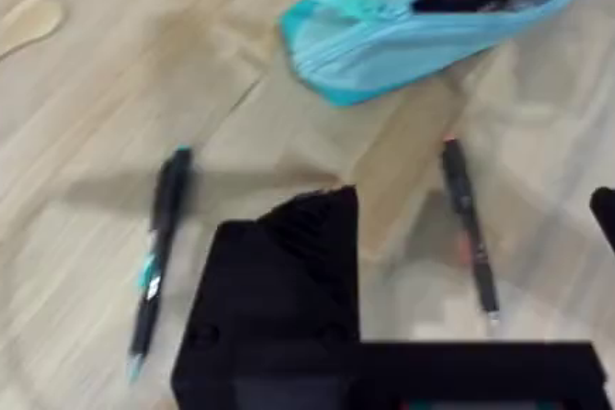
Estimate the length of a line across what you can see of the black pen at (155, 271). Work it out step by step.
True size ≈ 14.1 cm
Opposite edges: (134, 379), (180, 148)
Apparent size = sqrt((180 - 134)^2 + (379 - 148)^2) = 236 px
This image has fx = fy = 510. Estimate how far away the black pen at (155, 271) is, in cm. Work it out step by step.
Distance = focal length * true size / apparent size = 510 * 14.1 / 236 = 30.5 cm
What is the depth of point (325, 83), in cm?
33.6
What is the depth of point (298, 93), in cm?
36.3
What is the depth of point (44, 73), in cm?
31.9
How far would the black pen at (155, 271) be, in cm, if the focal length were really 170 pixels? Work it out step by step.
Distance = focal length * true size / apparent size = 170 * 14.1 / 236 = 10.2 cm
